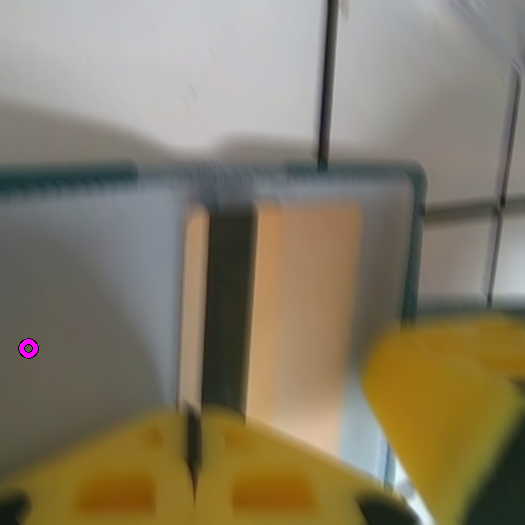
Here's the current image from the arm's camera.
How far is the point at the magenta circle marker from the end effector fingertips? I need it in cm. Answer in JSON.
{"estimate_cm": 3}
